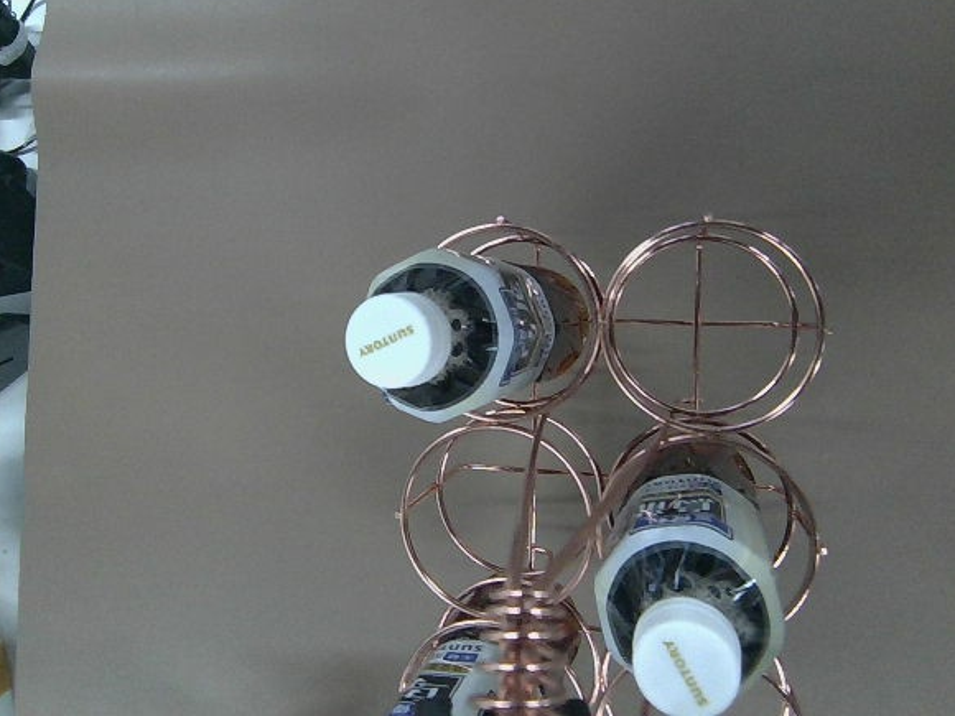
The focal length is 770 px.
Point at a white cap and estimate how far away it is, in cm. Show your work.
Location: (685, 642)
Edges: (633, 655), (740, 655)
Size in the image = 740 - 633 = 107 px
Actual size ≈ 3.4 cm
Distance from the camera = focal length × actual size / size in the image = 770 × 3.4 / 107 = 24.5 cm
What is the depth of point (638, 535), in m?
0.301
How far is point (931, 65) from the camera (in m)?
0.480
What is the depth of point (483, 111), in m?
0.508
